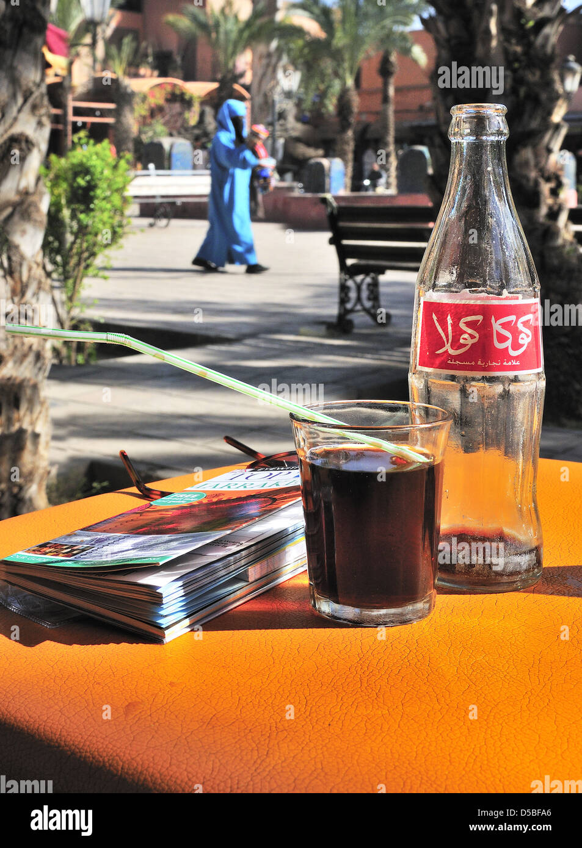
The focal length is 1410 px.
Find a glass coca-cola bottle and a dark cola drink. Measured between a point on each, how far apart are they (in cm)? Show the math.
Glass coca-cola bottle: pixel (483, 365), depth ≈ 69.8 cm
Dark cola drink: pixel (370, 530), depth ≈ 64.7 cm
Difference in the image plane ≈ 9.8 cm
Depth difference = 69.8 - 64.7 = 5.1 cm
Total distance = sqrt(difference in the image plane^2 + depth difference^2) = sqrt(9.8^2 + 5.1^2) = 11.0 cm
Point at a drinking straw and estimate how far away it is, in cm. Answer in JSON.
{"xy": [213, 378], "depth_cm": 61.5}
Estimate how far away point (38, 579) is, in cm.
67.6
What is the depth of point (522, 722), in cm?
59.1
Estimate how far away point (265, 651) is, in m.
0.65
